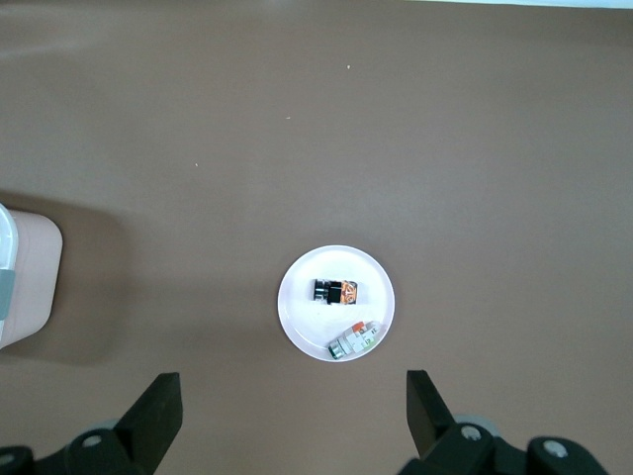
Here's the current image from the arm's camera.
what depth is point (256, 415) at
Round it. Use a full sentence.

Seen from the camera, point (256, 415) lies at a depth of 62 centimetres.

I'd like the distance from the camera to point (232, 195). Round it. Use a full sentence.

Point (232, 195) sits 62 centimetres from the camera.

Give me the depth of point (299, 397). Round it. Use a full sentence.

From the lens, point (299, 397) is about 62 centimetres away.

Camera-to-point (207, 206) range? Round it. Use a full sentence.

In this image, the depth of point (207, 206) is roughly 62 centimetres.

I'd like the distance from the camera to point (388, 168). Round it. Use a full sentence.

The distance from the camera to point (388, 168) comes out to 62 centimetres.

Measure point (207, 206) to point (299, 397), straight line. Round it. Use a full sentence.

distance from point (207, 206) to point (299, 397) is roughly 34 centimetres

Need depth of point (419, 77) from the camera. Round it. Use a full sentence.

The z-distance from the camera to point (419, 77) is 62 centimetres.

